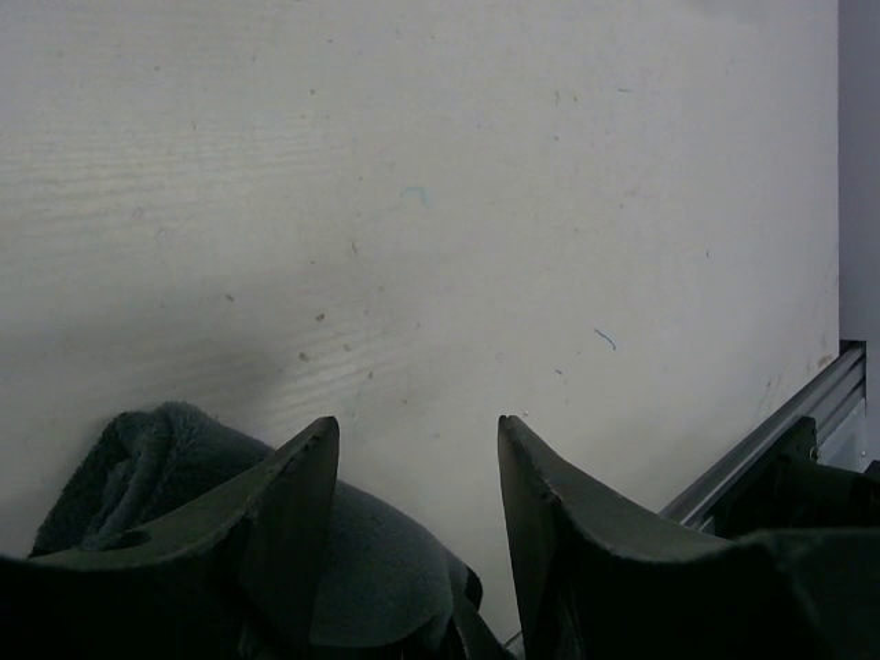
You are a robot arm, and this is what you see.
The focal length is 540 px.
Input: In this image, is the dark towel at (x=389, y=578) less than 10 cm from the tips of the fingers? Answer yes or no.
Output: yes
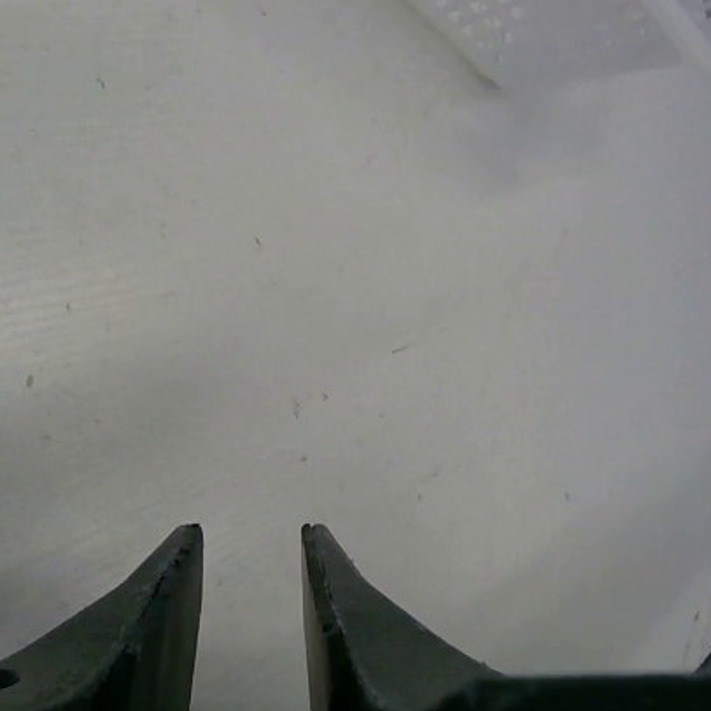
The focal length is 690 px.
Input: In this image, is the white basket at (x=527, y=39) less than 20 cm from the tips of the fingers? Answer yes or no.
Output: no
